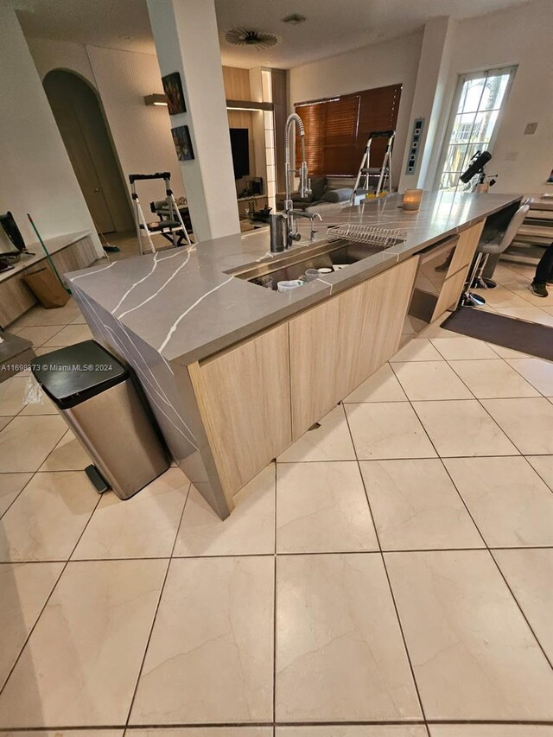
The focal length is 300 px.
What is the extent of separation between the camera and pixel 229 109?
5742 millimetres

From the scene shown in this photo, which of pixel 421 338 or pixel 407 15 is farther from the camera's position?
pixel 407 15

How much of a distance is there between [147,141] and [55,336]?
15.4 ft

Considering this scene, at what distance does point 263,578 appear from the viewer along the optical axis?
111 centimetres

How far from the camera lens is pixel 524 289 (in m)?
3.20

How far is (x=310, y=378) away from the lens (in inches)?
53.0

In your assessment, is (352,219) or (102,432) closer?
(102,432)

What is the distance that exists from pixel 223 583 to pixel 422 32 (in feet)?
23.4

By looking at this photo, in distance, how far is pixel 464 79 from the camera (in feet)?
14.7

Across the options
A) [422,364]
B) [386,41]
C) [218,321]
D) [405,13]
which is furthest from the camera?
[386,41]

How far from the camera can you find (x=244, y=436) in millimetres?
1165

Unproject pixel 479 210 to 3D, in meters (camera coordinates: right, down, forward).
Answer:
(1.59, -1.23, 2.32)

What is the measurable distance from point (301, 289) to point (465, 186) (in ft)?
19.2

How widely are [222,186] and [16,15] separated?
325cm

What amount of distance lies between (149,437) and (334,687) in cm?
108

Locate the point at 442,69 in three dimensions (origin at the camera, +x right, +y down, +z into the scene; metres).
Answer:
(2.39, -4.30, 4.29)

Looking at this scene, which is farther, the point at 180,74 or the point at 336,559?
the point at 180,74

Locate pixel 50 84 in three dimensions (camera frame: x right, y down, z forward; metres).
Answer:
(-3.76, -4.73, 4.96)

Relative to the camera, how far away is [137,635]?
994 mm

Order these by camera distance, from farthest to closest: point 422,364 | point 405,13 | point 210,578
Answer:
point 405,13
point 422,364
point 210,578

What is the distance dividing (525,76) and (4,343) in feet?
22.2

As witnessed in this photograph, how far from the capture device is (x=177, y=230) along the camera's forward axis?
4.79 meters

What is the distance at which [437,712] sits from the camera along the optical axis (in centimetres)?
84
